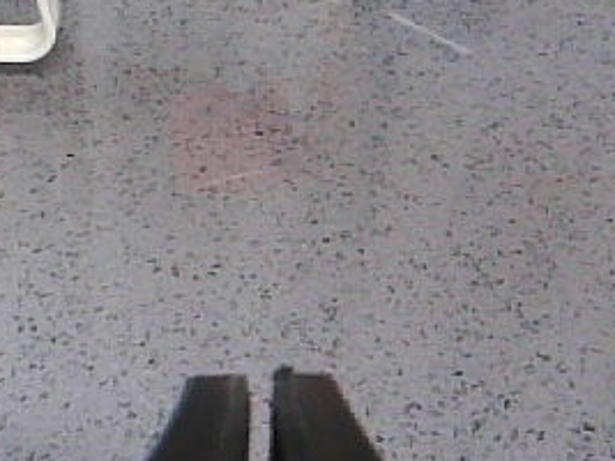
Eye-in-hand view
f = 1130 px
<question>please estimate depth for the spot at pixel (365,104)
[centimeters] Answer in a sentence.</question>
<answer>The camera sees the spot at pixel (365,104) at a depth of 40.0 cm.</answer>
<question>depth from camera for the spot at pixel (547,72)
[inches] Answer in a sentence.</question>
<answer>The estimated depth of the spot at pixel (547,72) from the camera is 16.6 in.</answer>
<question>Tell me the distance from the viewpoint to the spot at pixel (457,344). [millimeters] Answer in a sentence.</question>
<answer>In this image, the depth of the spot at pixel (457,344) is roughly 328 mm.</answer>
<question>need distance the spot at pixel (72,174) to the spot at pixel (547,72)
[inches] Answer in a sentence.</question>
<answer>The straight-line distance between the spot at pixel (72,174) and the spot at pixel (547,72) is 7.0 in.</answer>
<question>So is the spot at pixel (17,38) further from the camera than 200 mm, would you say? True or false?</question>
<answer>true</answer>
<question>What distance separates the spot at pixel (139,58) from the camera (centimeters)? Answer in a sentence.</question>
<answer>The spot at pixel (139,58) appears at a camera distance of 40.8 cm.</answer>
